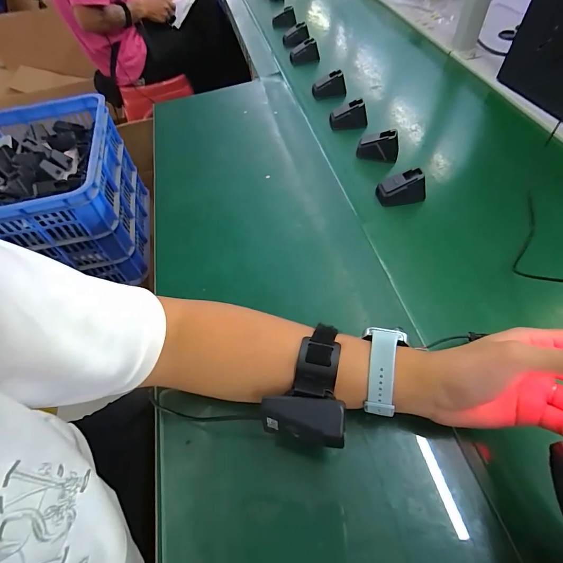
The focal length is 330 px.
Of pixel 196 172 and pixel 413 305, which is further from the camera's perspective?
pixel 196 172

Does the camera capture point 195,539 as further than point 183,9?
No

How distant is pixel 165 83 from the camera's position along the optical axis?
1.373 meters

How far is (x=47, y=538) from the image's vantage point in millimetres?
233

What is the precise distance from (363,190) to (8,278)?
0.459m

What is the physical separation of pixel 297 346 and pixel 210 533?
17.67 inches

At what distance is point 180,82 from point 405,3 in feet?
2.956

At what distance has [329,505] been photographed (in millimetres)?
578

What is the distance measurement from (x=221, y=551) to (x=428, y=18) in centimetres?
130.5

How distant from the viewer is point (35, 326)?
0.668 feet

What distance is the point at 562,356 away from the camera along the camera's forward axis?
21.9cm

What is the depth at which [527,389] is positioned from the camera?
266mm

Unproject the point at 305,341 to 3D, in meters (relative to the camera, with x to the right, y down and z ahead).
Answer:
(0.021, 0.054, 0.295)

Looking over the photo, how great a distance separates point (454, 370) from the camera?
253 millimetres

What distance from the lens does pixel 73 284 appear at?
24.9 centimetres

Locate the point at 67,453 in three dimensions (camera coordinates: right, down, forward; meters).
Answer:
(-0.162, 0.131, 0.251)

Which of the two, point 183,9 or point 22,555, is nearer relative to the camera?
point 22,555

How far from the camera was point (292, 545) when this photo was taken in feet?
1.727

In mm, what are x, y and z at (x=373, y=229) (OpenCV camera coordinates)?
(134, -75, 477)

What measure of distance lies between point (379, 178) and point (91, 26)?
1.302 m

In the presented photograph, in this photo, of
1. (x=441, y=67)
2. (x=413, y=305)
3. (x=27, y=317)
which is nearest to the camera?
(x=27, y=317)

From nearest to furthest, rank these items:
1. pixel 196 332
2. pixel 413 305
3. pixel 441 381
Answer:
pixel 441 381 → pixel 196 332 → pixel 413 305

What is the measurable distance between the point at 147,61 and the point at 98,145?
2.775ft
